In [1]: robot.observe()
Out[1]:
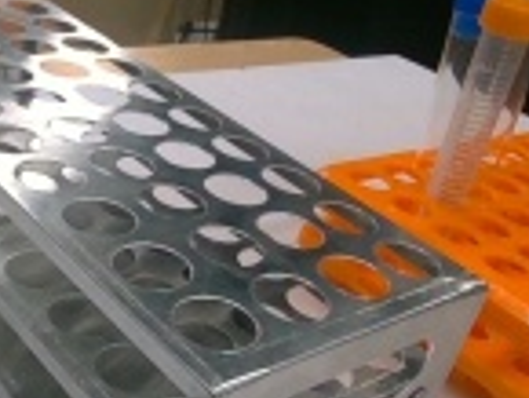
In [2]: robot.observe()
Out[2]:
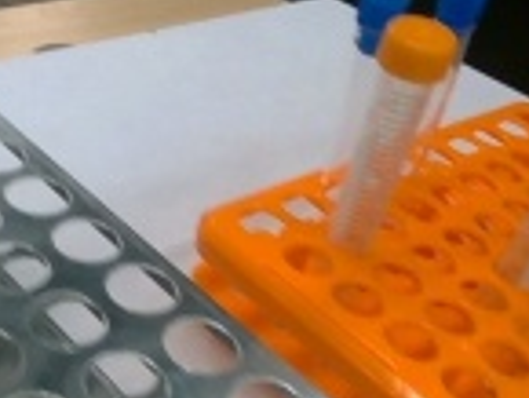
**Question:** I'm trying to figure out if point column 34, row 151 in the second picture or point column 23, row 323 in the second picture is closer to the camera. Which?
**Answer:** I'd say point column 23, row 323 in the second picture.

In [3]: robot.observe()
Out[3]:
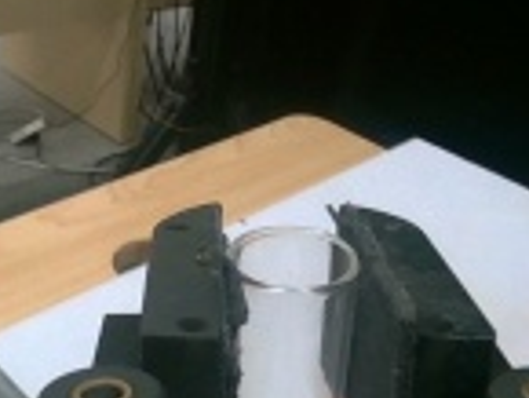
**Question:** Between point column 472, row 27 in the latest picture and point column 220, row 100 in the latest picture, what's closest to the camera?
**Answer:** Point column 472, row 27 in the latest picture is closest.

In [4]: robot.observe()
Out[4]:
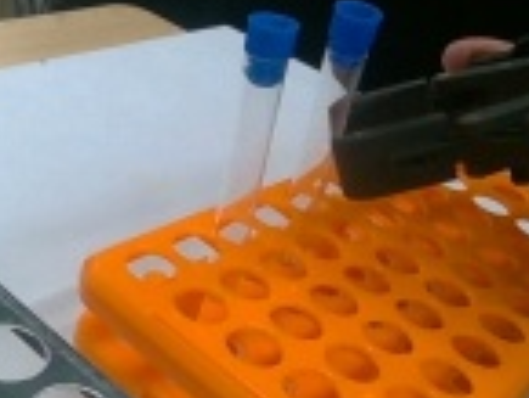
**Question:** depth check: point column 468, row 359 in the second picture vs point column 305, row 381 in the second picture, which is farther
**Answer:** point column 468, row 359 in the second picture

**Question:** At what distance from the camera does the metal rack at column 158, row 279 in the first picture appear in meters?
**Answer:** 0.176 m, roughly.

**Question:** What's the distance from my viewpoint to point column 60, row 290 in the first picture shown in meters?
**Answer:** Roughly 0.208 m from the viewpoint.

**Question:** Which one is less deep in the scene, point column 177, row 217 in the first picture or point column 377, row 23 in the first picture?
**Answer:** Looks like point column 177, row 217 in the first picture.

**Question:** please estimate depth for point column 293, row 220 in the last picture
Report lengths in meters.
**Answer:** That's 0.312 m.

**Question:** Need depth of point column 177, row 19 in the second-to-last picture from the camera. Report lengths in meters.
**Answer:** Roughly 1.852 m from the viewpoint.

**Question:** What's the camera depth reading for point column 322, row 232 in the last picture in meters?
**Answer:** It's about 0.309 m away.

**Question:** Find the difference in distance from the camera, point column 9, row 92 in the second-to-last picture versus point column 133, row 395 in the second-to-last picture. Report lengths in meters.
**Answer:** By about 2.106 m.

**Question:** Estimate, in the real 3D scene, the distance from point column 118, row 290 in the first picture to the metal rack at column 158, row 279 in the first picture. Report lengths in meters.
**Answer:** approx 0.010 m

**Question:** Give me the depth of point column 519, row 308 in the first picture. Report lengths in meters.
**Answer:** 0.266 m or so.

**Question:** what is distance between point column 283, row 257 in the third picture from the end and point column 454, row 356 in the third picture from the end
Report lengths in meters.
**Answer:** Just about 0.064 m.

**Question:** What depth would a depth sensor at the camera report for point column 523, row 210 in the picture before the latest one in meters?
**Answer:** I'd say 0.535 m.

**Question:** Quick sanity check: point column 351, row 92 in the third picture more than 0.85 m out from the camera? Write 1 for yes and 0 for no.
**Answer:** 1

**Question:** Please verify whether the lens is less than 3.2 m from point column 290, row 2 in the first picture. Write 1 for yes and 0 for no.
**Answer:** 1

